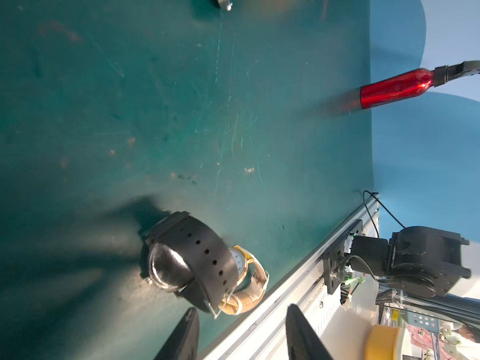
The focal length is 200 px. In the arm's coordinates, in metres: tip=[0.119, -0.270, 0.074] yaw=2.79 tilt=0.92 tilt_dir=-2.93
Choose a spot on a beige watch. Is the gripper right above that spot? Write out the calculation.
Beige watch: pixel (245, 299)
Going straight down, the gripper lands at: (223, 291)
Offset right in the image ~ 0.056 m
Offset up in the image ~ -0.040 m
Image right, in the arm's axes = (cos(yaw), sin(yaw)) = (cos(2.79), sin(2.79)) = (-0.939, 0.344)
Image up, in the arm's axes = (-sin(yaw), cos(yaw)) = (-0.344, -0.939)
Move = offset right * image right + offset up * image up = 0.056 * (-0.939, 0.344) + (-0.040) * (-0.344, -0.939) = (-0.039, 0.057) m
Goal = tip + move = (0.119, -0.270) + (-0.039, 0.057) = (0.080, -0.213) m
Length of the move = sqrt((-0.039)**2 + 0.057**2) = 0.069 m
Lined up (within 0.02 m)? 0.069 >= 0.02, so no
